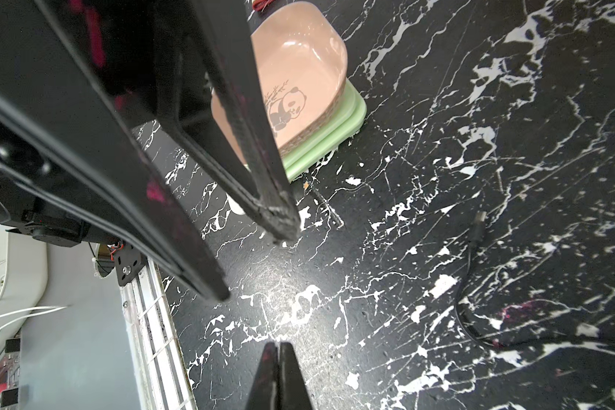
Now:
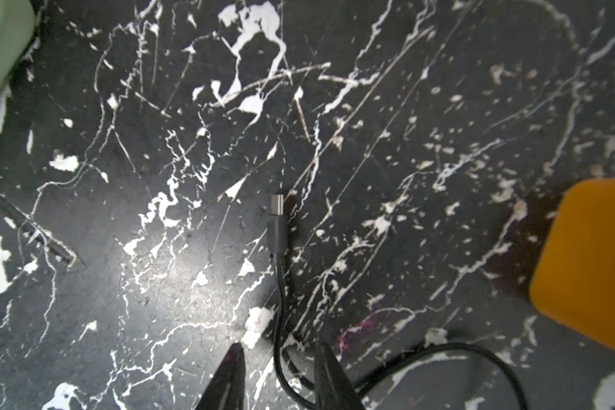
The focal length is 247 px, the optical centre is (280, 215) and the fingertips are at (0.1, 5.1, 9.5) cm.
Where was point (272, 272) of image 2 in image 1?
[461, 257]
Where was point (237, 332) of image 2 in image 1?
[428, 286]
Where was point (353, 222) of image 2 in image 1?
[526, 241]
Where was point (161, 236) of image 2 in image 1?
[395, 223]
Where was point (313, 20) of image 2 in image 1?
[517, 136]
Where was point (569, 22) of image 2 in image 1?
out of view
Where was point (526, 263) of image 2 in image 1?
out of view
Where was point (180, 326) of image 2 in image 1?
[392, 273]
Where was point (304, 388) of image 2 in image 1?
[469, 334]
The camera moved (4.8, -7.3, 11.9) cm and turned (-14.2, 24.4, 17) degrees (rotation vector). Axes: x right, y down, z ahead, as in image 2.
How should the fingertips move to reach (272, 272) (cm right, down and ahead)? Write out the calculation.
In image 1: (461, 257)
Lens distortion: small
Without the rotation = (461, 257) rotated by (14.2, -24.4, -17) degrees = (329, 162)
Shift in y = 162 - 272 = -110 px
Pixels from centre = 162 - 215 = -53 px
Depth = (focal length * move down - pixels from centre * move ahead) / shift = (247 * (-7.3) - (-53) * 11.9) / (-110) = (-1803.1 - (-630.7)) / (-110) = -1172.4 / (-110) = 10.7 cm
Right of the camera: about -0.3 cm
Down from the camera: about 2.3 cm
Offset = (right, down, depth) - fingertips = (-0.3, 2.3, 10.7) - (0.1, 5.1, 9.5) = (-0.4, -2.8, 1.2) cm
Between the fingers? no
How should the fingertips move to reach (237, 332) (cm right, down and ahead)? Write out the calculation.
In image 1: (428, 286)
Lens distortion: small
Without the rotation = (428, 286) rotated by (14.2, -24.4, -17) degrees = (311, 193)
Shift in y = 193 - 332 = -139 px
Pixels from centre = 193 - 215 = -22 px
Depth = (focal length * move down - pixels from centre * move ahead) / shift = (247 * (-7.3) - (-22) * 11.9) / (-139) = (-1803.1 - (-261.8)) / (-139) = -1541.3 / (-139) = 11.1 cm
Right of the camera: about -1.9 cm
Down from the camera: about 4.9 cm
Offset = (right, down, depth) - fingertips = (-1.9, 4.9, 11.1) - (0.1, 5.1, 9.5) = (-2.0, -0.2, 1.6) cm
Between the fingers? maybe
